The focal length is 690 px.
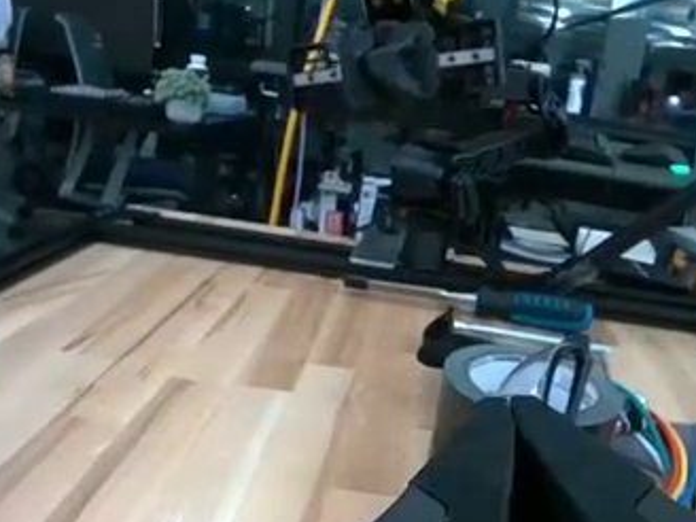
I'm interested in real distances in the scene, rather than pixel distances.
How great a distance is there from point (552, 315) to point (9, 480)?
49.0cm

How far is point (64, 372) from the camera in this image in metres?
0.497

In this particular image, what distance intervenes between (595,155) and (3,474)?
3.134 feet

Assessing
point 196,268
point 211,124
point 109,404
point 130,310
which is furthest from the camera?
point 211,124

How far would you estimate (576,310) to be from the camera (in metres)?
0.668

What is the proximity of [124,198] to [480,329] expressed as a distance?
2675 mm

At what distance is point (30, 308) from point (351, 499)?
0.349 m

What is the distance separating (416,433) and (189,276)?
342 millimetres

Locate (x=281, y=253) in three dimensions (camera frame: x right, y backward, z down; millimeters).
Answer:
(-72, -789, -7)

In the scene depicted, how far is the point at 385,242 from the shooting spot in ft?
2.718

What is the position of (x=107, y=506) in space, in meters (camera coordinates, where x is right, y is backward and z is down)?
(-0.124, -0.364, 0.128)

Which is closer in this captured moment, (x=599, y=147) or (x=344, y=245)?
(x=344, y=245)

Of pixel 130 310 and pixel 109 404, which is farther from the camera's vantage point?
pixel 130 310

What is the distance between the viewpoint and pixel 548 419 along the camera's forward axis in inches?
3.52

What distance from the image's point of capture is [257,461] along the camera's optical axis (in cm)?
41.4

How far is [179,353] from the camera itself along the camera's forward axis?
546 millimetres

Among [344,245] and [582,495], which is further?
[344,245]

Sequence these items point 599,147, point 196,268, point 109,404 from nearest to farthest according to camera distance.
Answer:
point 109,404 < point 196,268 < point 599,147

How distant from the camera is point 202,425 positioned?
1.473 feet

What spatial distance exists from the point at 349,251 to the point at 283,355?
0.269 m

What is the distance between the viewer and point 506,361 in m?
0.419

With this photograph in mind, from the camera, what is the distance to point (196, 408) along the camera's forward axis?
469 mm

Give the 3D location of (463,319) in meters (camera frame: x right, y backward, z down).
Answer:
(0.117, -0.682, 0.059)
